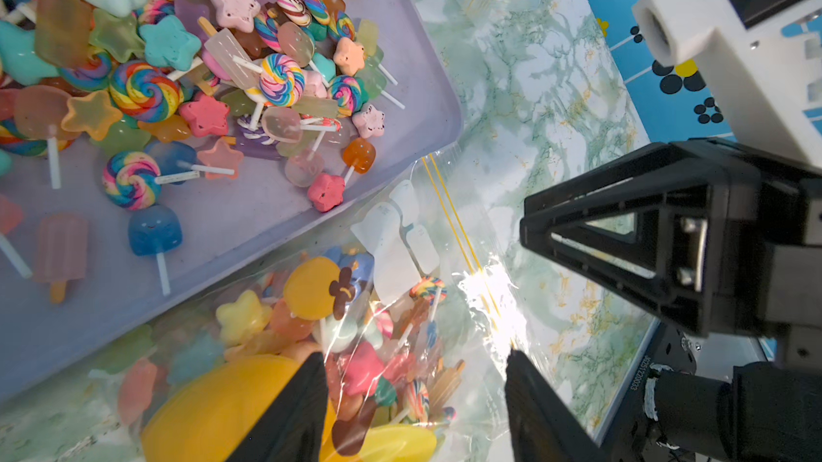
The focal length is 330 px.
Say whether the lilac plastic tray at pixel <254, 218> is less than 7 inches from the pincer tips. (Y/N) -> Y
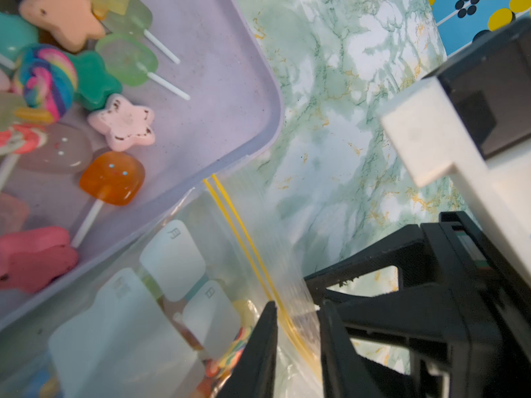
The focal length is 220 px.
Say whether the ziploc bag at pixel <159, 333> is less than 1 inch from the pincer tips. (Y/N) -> N
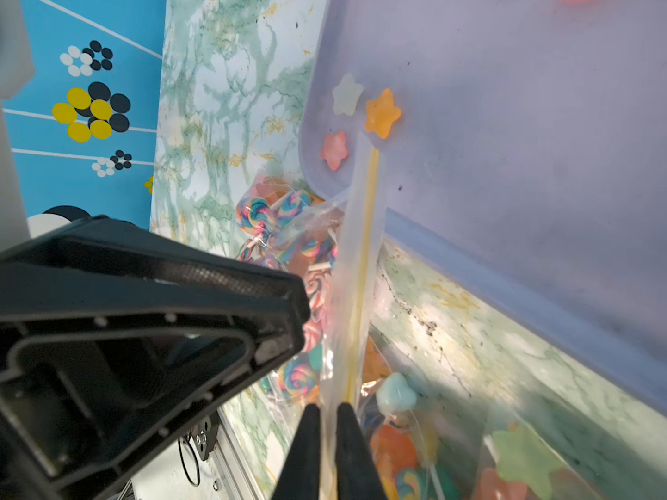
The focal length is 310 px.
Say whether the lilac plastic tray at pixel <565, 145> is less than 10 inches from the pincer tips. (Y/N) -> Y
